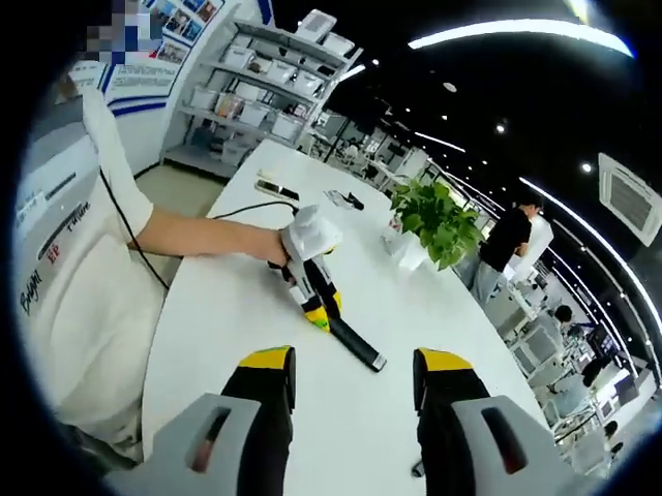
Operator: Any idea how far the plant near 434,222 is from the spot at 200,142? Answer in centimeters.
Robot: 323.2
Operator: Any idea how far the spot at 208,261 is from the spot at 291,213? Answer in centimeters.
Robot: 35.0
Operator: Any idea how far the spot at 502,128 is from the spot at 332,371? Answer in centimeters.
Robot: 408.3
